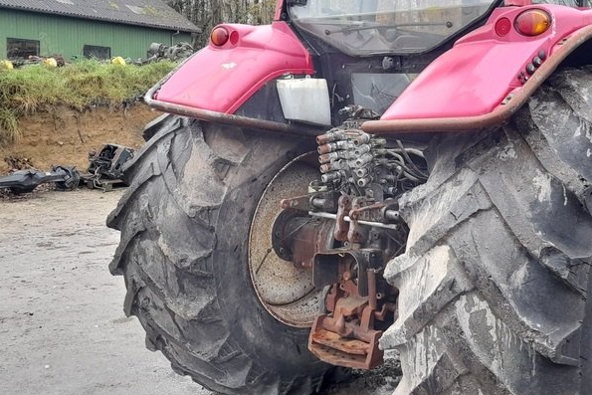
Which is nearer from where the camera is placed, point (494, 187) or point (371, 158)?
point (494, 187)

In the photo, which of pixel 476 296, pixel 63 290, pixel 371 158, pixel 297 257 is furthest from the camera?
pixel 63 290

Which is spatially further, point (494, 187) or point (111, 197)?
point (111, 197)

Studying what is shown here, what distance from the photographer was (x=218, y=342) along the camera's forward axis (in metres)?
2.76

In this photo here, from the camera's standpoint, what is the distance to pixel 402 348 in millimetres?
1811

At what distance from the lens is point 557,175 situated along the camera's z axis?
1721mm

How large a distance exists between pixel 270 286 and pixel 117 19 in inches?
886

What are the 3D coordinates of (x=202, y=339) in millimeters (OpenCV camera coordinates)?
(-338, 525, 2759)

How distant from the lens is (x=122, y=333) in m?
4.32

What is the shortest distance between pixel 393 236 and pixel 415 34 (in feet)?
2.47

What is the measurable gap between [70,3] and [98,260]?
1857 centimetres

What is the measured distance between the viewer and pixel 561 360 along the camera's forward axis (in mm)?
1656

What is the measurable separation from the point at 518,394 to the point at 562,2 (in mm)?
1536

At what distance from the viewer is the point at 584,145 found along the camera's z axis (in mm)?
1768

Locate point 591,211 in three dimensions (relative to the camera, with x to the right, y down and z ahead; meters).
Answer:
(0.74, 0.04, 1.72)

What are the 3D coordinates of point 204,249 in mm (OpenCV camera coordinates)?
(-326, 185, 2682)

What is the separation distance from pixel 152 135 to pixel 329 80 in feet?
2.55

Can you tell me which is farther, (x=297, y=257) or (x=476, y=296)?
(x=297, y=257)

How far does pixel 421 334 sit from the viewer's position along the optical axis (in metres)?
1.79

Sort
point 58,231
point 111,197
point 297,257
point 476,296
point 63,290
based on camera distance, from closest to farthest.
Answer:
point 476,296 < point 297,257 < point 63,290 < point 58,231 < point 111,197

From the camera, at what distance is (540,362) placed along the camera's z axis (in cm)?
168

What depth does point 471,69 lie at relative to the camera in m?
1.90

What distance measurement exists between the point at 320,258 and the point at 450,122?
3.34 feet
